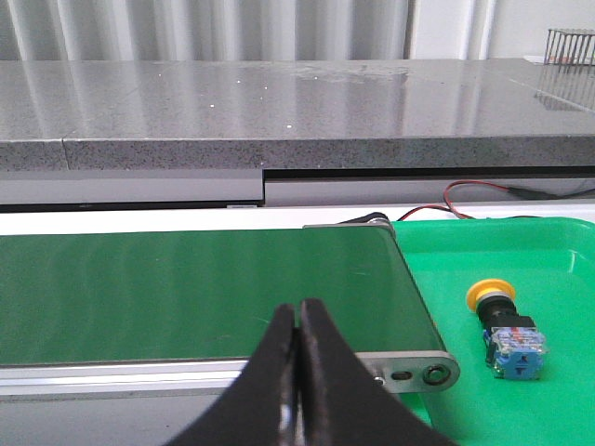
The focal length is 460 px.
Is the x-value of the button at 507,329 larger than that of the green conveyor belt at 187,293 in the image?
Yes.
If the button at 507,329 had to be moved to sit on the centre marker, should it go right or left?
Left.
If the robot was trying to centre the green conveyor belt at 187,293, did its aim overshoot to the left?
No.
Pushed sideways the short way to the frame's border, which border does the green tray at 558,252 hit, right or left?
Right.
